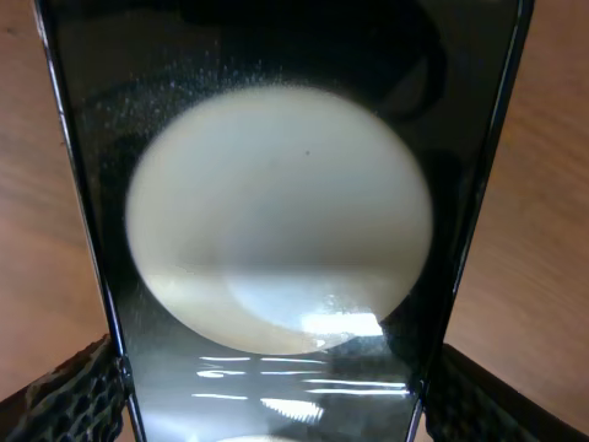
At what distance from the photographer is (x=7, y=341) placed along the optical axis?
9.32 inches

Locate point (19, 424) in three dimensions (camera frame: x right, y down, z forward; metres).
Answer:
(-0.041, 0.030, 0.057)

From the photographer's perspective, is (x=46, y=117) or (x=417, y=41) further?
(x=46, y=117)

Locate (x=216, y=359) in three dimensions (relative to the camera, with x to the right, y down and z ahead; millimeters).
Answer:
(-19, 33, 94)

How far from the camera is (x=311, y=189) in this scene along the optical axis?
80mm

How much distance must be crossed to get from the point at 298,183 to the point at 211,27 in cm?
3.2

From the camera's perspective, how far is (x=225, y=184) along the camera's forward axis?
79mm

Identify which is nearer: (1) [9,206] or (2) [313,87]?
(2) [313,87]

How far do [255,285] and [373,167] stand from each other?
0.035 metres

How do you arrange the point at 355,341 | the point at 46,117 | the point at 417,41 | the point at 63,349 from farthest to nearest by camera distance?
the point at 63,349 > the point at 46,117 > the point at 355,341 > the point at 417,41

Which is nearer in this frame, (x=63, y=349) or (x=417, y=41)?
(x=417, y=41)

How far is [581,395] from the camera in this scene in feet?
0.969

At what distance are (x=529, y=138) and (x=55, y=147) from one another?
258 mm

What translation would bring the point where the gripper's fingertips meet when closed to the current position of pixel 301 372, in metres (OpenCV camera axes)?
(0.005, 0.003, 0.002)

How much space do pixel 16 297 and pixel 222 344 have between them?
0.201 m

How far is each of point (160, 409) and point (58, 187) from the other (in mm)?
159

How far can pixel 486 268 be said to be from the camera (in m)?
0.252

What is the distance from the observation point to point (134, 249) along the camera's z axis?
0.082 m

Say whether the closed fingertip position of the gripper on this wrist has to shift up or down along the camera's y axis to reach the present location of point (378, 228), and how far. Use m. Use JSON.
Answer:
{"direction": "up", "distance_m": 0.032}

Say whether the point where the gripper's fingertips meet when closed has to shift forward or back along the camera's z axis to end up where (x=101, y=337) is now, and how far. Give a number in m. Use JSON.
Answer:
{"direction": "forward", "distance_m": 0.146}

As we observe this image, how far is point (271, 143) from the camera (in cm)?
7.6

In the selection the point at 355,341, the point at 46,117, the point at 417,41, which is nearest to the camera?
the point at 417,41

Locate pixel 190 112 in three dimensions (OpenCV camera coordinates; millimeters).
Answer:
(-19, -20, 73)

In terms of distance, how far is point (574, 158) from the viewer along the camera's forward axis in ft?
0.764

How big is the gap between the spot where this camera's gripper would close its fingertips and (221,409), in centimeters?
2.1

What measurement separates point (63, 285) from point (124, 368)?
16.9 cm

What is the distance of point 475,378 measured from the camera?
77 millimetres
